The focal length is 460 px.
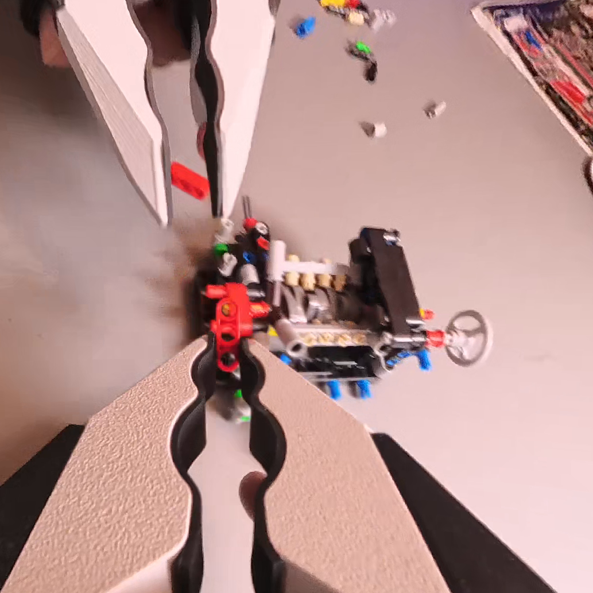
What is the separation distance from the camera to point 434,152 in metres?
0.340

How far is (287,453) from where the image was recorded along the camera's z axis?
8.6 cm

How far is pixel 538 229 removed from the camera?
341mm

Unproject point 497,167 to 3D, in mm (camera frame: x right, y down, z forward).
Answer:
(130, -79, 358)

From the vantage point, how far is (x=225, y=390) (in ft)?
0.647

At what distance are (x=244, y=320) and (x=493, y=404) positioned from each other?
16.3 centimetres

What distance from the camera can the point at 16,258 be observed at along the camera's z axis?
7.54 inches

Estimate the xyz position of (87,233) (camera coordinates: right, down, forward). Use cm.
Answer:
(-9.8, -2.6, 21.1)

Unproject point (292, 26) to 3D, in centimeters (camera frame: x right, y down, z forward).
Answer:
(-0.8, -17.1, 35.1)

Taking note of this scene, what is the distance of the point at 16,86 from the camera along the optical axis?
0.783ft

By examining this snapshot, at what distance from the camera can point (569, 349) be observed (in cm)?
29.4

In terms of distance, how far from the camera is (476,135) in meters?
0.368

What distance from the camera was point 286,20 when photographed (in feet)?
1.155
